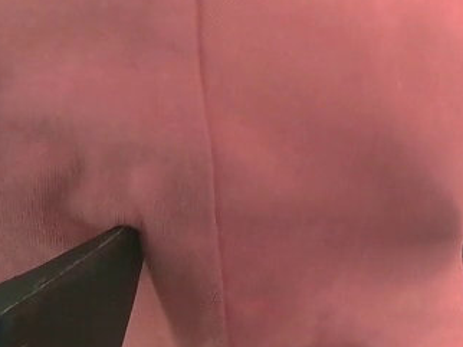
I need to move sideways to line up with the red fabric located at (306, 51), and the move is 0.002 metres right.
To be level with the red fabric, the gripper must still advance 0.026 metres.
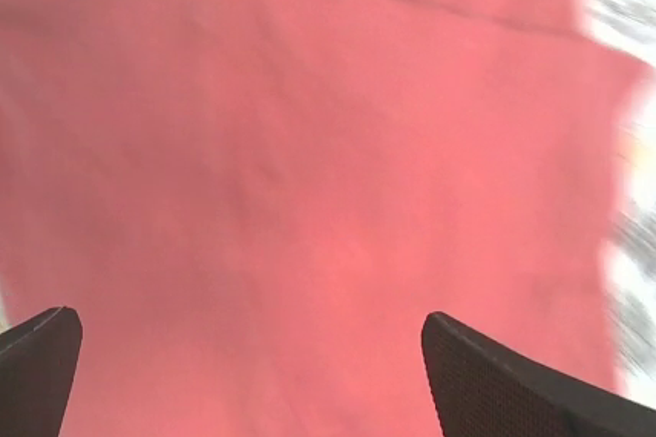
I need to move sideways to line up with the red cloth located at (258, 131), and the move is 0.003 metres right.
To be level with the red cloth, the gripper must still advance 0.095 metres.
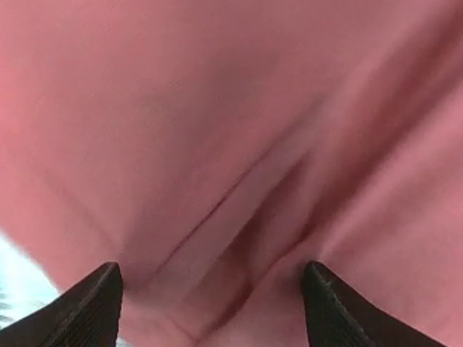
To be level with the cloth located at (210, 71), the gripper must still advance 0.027 metres.
